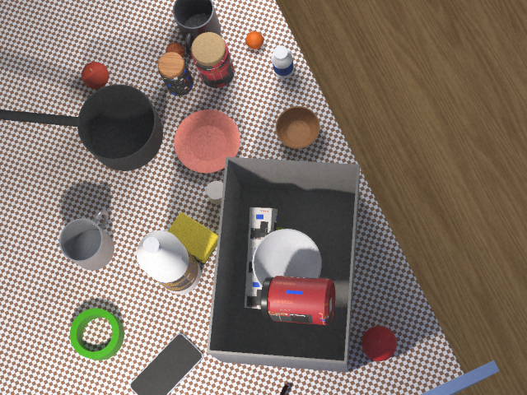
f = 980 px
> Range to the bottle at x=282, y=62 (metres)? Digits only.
2.10
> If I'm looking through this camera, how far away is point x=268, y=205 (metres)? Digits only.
2.11
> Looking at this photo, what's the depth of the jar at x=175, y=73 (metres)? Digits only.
2.07
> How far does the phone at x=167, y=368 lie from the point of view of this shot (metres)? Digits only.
2.04
